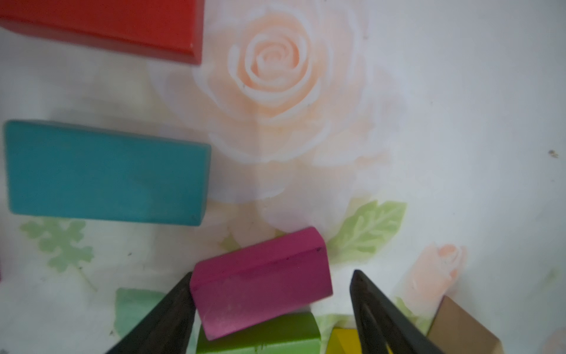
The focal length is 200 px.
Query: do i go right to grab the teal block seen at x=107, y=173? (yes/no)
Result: No.
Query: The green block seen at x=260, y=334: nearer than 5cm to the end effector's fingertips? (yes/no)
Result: Yes.
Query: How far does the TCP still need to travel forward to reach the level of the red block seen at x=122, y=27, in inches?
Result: 0.6in.
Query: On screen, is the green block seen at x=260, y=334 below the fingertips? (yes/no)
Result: Yes.
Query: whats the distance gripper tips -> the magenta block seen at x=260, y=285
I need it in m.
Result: 0.010m.
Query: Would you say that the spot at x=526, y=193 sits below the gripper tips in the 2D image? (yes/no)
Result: No.
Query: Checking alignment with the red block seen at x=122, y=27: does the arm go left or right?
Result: Left.
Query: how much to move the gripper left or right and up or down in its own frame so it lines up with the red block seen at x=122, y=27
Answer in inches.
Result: Left: 2.0in and up: 3.9in.
